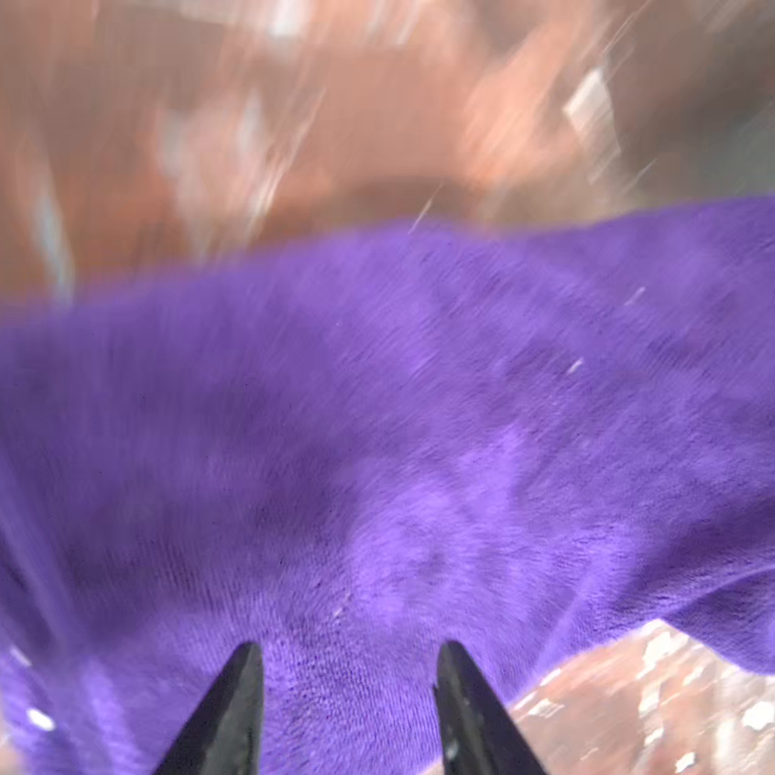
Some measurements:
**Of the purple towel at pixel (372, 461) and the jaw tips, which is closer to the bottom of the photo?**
the jaw tips

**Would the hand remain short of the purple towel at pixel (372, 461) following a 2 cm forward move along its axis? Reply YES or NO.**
YES

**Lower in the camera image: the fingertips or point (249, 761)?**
point (249, 761)

